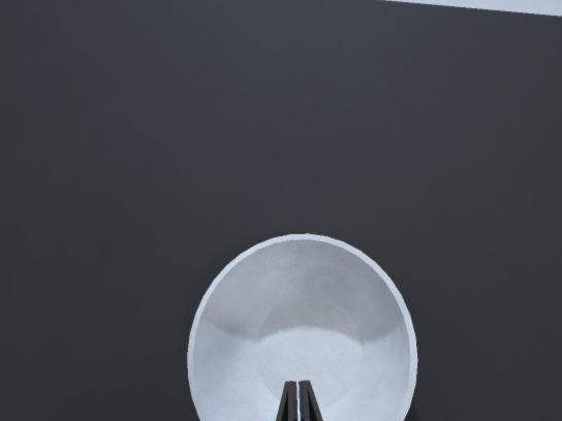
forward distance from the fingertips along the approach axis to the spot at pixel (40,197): 183 millimetres
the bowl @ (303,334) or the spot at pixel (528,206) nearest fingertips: The bowl @ (303,334)
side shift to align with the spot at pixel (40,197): 184 millimetres left
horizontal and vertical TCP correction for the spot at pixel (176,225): 76 millimetres left; 10 millimetres up
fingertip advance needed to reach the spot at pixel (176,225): 146 millimetres
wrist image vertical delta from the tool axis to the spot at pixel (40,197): 20 millimetres up
